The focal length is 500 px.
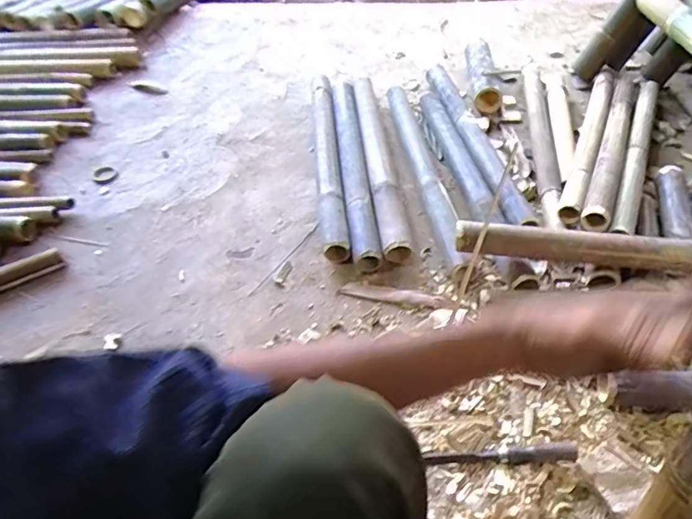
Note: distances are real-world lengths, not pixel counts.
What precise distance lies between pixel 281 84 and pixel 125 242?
2.014ft

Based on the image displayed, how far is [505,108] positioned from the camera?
1234mm

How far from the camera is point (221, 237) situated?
1.057 meters

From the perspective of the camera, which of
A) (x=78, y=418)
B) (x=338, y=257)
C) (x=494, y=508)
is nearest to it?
(x=78, y=418)

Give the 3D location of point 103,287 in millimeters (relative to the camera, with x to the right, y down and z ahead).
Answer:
(-449, 55, 1008)

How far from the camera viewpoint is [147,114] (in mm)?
1375

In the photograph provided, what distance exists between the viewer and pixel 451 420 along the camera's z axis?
729 millimetres

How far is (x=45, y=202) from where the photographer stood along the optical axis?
1160 millimetres

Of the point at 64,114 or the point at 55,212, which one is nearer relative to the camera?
the point at 55,212

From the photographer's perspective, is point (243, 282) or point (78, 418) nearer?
point (78, 418)

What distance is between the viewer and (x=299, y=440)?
25.4 cm

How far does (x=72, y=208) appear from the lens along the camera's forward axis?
111.9 cm

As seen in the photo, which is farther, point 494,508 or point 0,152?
point 0,152

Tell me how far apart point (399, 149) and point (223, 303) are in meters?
0.536

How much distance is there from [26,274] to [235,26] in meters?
1.034

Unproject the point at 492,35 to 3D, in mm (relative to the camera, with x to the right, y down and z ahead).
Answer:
(459, -696, 1512)

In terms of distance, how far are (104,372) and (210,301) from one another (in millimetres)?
693

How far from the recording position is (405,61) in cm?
144.7

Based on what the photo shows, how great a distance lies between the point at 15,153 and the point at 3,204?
0.468 feet

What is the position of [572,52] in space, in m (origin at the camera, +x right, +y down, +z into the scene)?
(0.662, -0.604, 1.385)

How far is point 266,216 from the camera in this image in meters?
1.079

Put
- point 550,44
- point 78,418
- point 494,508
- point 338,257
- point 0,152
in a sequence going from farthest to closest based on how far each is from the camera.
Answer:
point 550,44 > point 0,152 > point 338,257 > point 494,508 > point 78,418

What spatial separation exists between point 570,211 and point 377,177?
1.321 ft
